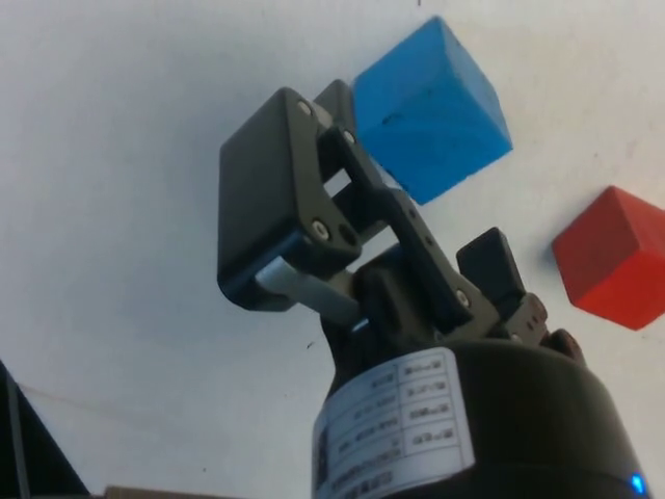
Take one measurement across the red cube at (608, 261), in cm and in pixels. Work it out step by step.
True size: about 7.0 cm
Opposite edges: (608, 188), (608, 319)
Apparent size = 319 - 188 = 131 px
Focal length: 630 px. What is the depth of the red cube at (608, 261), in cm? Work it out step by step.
Distance from the camera = focal length * true size / apparent size = 630 * 7.0 / 131 = 33.7 cm
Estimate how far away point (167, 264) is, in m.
0.401
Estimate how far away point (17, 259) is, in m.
0.401
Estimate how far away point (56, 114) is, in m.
0.327
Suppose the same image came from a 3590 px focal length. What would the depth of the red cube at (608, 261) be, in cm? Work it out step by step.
Distance from the camera = focal length * true size / apparent size = 3590 * 7.0 / 131 = 191.8 cm
